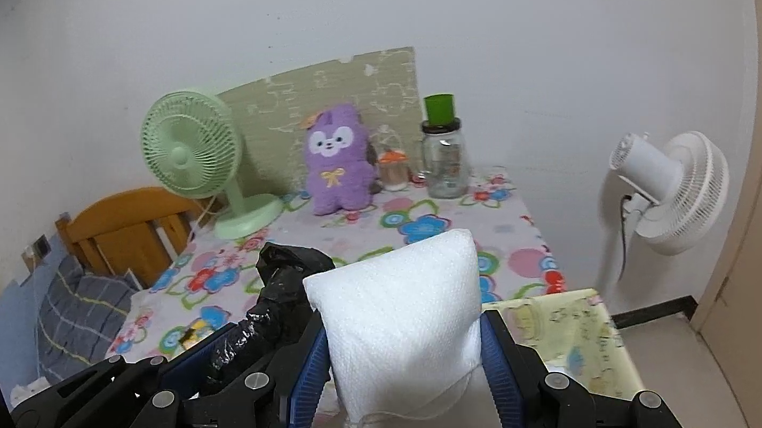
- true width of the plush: 11.9 cm.
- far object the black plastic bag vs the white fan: The white fan.
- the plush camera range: 59.9 cm.
